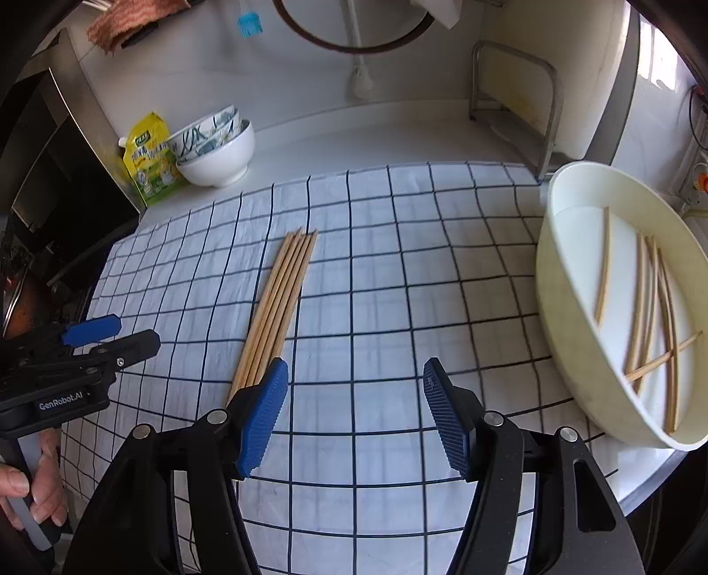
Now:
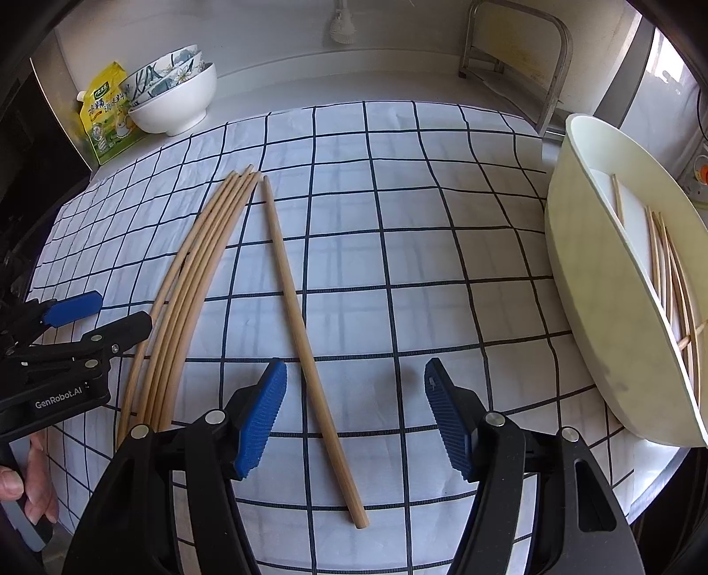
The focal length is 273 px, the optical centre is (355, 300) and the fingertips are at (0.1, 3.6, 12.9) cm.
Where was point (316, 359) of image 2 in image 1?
[355, 382]
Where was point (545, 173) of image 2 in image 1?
[541, 217]
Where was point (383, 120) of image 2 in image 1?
[405, 185]
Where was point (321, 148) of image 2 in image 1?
[355, 213]
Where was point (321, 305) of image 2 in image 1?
[365, 344]
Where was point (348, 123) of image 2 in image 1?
[376, 189]
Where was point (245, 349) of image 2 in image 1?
[309, 378]
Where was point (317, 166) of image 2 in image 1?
[354, 230]
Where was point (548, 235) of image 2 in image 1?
[535, 279]
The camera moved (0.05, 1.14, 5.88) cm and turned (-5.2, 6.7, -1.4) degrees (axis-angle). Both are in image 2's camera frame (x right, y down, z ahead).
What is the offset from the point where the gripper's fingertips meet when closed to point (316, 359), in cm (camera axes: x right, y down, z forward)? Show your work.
In image 1: (355, 382)
Lens distortion: too large to triangulate
Depth by eye ≈ 12.8 cm
Right of the camera ≈ -1.9 cm
Down from the camera ≈ 2.9 cm
From the fingertips = (right, down, depth) - fingertips = (-1.9, 2.9, 12.8) - (0.1, 3.6, 12.9) = (-2.0, -0.7, -0.1) cm
Would closing now pinch that exact spot? yes
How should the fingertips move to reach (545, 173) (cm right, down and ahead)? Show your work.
In image 1: (541, 217)
Lens distortion: too large to triangulate
Depth by eye ≈ 18.3 cm
Right of the camera ≈ 17.3 cm
Down from the camera ≈ -11.6 cm
From the fingertips = (right, down, depth) - fingertips = (17.3, -11.6, 18.3) - (0.1, 3.6, 12.9) = (17.2, -15.2, 5.4) cm
Would closing now pinch that exact spot? no
